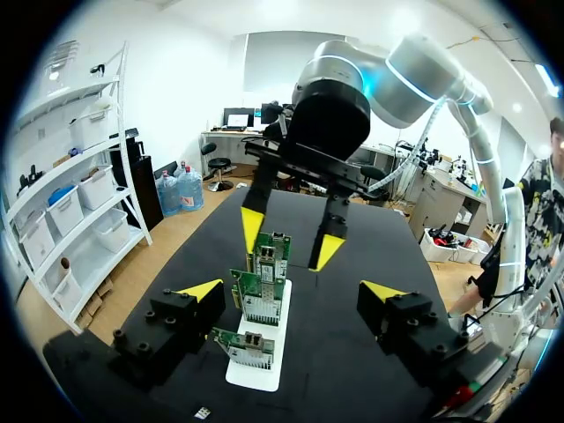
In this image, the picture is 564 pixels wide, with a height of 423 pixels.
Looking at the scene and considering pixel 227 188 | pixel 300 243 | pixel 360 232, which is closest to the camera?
pixel 300 243

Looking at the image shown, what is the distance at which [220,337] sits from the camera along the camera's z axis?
0.142 metres

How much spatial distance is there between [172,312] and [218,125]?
3367 mm

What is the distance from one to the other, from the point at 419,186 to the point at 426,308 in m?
3.038

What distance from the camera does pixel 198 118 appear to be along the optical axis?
2214mm

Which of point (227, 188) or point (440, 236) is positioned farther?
point (227, 188)

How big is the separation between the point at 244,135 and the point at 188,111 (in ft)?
2.988

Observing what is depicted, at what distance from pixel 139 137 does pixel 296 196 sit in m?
1.912

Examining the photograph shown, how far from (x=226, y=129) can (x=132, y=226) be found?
2.050 metres

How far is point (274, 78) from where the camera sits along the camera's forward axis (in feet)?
8.075

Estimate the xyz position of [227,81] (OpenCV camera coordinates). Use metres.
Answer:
(-1.107, -2.363, 2.507)

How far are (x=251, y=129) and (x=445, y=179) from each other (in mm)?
2766

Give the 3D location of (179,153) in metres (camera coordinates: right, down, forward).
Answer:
(-1.496, -0.830, 2.074)

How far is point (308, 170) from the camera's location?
183mm

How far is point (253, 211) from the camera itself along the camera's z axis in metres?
0.174

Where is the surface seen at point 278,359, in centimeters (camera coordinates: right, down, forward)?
(-2.0, 22.7, 22.8)

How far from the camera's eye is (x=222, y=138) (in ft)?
9.613

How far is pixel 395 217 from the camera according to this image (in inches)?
25.06

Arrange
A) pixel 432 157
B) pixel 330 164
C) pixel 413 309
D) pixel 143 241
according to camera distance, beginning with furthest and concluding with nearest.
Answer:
pixel 432 157 → pixel 143 241 → pixel 330 164 → pixel 413 309

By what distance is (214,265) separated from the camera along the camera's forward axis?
1.262 feet

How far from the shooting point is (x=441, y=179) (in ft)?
4.861

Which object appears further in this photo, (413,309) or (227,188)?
(227,188)

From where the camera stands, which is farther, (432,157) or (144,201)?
(432,157)
